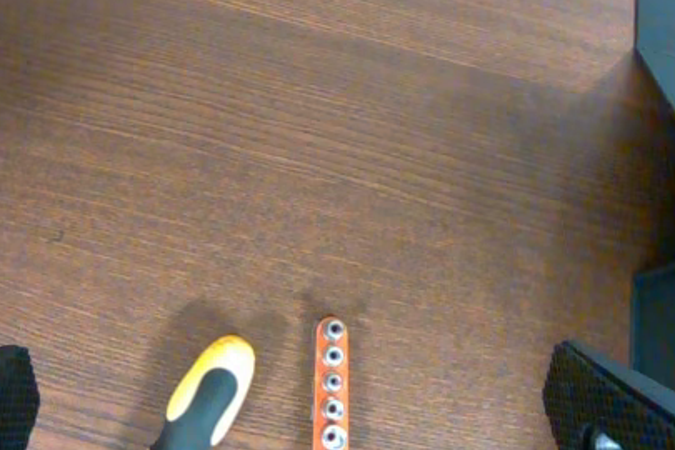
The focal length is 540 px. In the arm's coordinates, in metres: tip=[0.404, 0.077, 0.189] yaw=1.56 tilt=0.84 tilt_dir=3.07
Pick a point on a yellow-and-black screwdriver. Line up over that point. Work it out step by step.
Yellow-and-black screwdriver: pixel (205, 402)
Where the gripper would land: (265, 387)
Gap right in the image: about -0.028 m
Gap up in the image: about -0.007 m
Image right, in the arm's axes = (cos(yaw), sin(yaw)) = (cos(1.56), sin(1.56)) = (0.011, 1.000)
Image up, in the arm's axes = (-sin(yaw), cos(yaw)) = (-1.000, 0.011)
Move = gap right * image right + gap up * image up = -0.028 * (0.011, 1.000) + (-0.007) * (-1.000, 0.011) = (0.007, -0.028) m
New position = tip + move = (0.404, 0.077) + (0.007, -0.028) = (0.411, 0.049) m
Length of the move = sqrt(0.007^2 + (-0.028)^2) = 0.029 m
Lined up to begin with (within 0.02 m)? 0.029 >= 0.02, so no
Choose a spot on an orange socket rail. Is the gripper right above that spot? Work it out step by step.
Orange socket rail: pixel (332, 332)
Where the gripper would land: (265, 387)
Gap right in the image: about 0.033 m
Gap up in the image: about 0.026 m
Image right, in the arm's axes = (cos(yaw), sin(yaw)) = (cos(1.56), sin(1.56)) = (0.011, 1.000)
Image up, in the arm's axes = (-sin(yaw), cos(yaw)) = (-1.000, 0.011)
Move = gap right * image right + gap up * image up = 0.033 * (0.011, 1.000) + 0.026 * (-1.000, 0.011) = (-0.026, 0.033) m
New position = tip + move = (0.404, 0.077) + (-0.026, 0.033) = (0.378, 0.110) m
Length of the move = sqrt((-0.026)^2 + 0.033^2) = 0.042 m
Lined up (within 0.02 m)? 0.042 >= 0.02, so no
